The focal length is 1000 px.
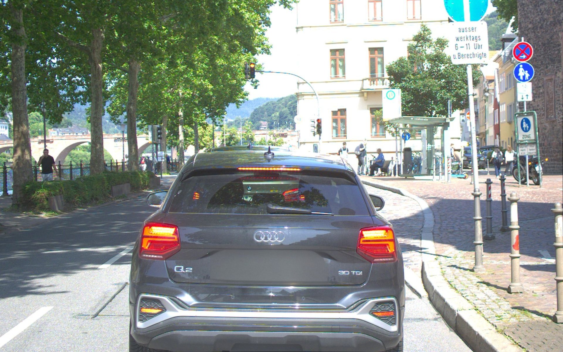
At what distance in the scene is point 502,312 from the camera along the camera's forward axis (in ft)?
27.4

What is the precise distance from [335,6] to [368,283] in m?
65.2

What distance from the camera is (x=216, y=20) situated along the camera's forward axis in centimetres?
3627

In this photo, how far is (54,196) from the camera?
1097 inches

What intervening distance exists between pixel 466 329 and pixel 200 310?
3.19m

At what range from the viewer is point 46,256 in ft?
50.0

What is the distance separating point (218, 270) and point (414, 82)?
39498 mm

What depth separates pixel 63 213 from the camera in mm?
26894

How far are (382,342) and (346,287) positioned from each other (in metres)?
0.41

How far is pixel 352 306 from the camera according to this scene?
6.02 metres

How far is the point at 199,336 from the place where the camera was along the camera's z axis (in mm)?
5927

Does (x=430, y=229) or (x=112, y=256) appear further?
(x=430, y=229)

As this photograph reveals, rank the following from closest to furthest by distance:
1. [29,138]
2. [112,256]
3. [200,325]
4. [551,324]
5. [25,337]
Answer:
[200,325] < [551,324] < [25,337] < [112,256] < [29,138]

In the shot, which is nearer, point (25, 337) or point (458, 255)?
point (25, 337)

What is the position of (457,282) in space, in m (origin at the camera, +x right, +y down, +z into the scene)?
(1.82, 1.11, 10.26)

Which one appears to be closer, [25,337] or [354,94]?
[25,337]

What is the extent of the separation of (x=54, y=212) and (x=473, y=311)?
2013cm

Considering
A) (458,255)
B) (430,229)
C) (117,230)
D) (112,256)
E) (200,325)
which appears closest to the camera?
(200,325)

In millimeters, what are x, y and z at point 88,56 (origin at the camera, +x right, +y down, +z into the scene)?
(-8006, -4838, 42192)

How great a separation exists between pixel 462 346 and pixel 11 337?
12.1 ft

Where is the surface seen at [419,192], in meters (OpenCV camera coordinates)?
(3.98, 0.57, 28.60)

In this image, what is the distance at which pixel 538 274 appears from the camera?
412 inches

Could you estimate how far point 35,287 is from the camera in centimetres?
1135
